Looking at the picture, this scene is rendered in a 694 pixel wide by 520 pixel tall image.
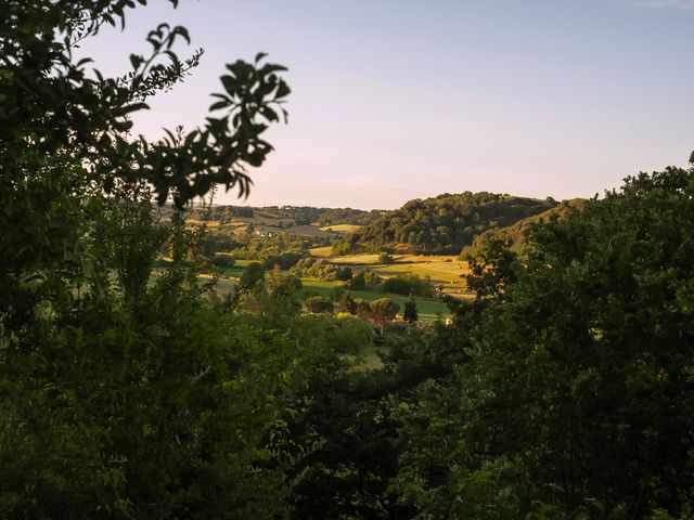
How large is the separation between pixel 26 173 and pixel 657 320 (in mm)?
13190

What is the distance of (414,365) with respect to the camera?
2773cm

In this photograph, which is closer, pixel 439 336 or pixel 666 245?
pixel 666 245

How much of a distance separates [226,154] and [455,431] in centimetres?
1435

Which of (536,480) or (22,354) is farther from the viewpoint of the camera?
(536,480)

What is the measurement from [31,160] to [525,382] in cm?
1289

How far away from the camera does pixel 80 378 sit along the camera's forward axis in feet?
22.1

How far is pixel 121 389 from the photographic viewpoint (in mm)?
7266

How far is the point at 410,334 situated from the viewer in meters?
32.7

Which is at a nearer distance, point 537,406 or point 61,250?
point 61,250

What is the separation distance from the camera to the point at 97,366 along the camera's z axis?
6863mm

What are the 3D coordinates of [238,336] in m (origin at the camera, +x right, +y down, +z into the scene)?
(-1.60, 1.12, 9.48)

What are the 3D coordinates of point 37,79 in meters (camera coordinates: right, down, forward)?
(-1.58, -0.92, 3.30)

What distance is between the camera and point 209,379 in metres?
8.46

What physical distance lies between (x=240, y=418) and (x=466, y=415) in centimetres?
801

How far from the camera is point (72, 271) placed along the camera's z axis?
20.0 ft

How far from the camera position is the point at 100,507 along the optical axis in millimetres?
6820

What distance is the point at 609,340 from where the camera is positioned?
47.3 feet

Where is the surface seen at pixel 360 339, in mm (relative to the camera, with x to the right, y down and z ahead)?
(935, 5500, 44656)

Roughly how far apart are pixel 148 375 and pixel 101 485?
1.40 metres

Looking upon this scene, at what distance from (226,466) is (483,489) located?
3634mm

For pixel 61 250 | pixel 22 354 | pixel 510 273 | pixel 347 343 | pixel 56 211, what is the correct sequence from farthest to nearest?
pixel 347 343 > pixel 510 273 > pixel 22 354 > pixel 56 211 > pixel 61 250

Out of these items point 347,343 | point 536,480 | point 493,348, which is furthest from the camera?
point 347,343
